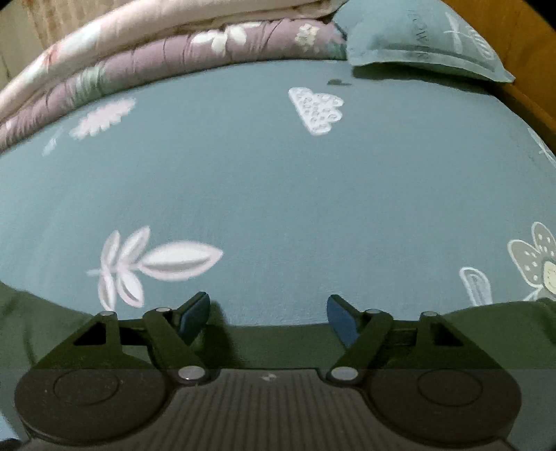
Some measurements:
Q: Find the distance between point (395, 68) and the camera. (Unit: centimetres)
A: 41.1 centimetres
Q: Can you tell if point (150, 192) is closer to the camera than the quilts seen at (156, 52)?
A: Yes
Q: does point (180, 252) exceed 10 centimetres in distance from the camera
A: Yes
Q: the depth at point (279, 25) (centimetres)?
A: 41.4 centimetres
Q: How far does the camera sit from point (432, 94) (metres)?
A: 0.341 metres
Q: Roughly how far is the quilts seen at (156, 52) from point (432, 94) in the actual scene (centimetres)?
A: 55.8 centimetres
